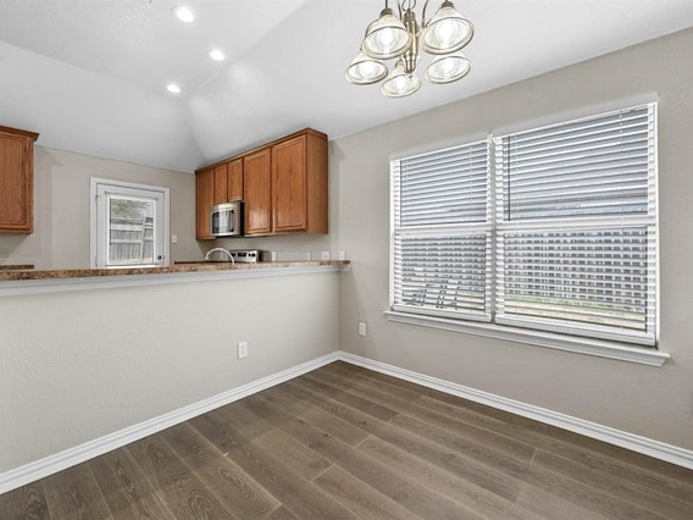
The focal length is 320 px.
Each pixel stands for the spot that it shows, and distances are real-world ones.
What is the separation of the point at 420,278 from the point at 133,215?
13.4ft

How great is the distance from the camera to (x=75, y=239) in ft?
13.0

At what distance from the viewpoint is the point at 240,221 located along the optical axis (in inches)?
166

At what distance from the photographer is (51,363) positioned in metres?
1.65

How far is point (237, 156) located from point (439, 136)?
2695mm

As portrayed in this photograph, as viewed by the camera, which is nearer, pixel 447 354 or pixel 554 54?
pixel 554 54

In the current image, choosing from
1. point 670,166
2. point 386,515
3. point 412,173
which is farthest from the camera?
point 412,173

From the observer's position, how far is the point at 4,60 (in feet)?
9.35

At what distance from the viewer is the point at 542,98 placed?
2260mm

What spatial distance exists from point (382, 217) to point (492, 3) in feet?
5.57

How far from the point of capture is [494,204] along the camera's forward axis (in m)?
2.50

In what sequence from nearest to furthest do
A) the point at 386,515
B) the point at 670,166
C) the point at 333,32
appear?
the point at 386,515, the point at 670,166, the point at 333,32

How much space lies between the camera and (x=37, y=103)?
3.27m

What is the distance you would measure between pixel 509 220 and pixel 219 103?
335 centimetres

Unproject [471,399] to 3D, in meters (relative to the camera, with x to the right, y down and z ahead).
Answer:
(0.96, 1.08, 2.54)

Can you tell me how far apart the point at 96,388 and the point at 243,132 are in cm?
317

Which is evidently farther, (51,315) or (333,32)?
(333,32)

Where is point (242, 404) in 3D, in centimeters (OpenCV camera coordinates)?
(-78, 108, 240)

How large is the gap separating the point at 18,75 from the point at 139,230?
6.78 feet

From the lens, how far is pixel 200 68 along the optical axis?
10.4 feet

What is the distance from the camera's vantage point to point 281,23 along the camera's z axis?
2.56 metres

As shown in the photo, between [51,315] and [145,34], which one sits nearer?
[51,315]

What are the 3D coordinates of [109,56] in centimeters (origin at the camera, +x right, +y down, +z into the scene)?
(-221, -189, 295)
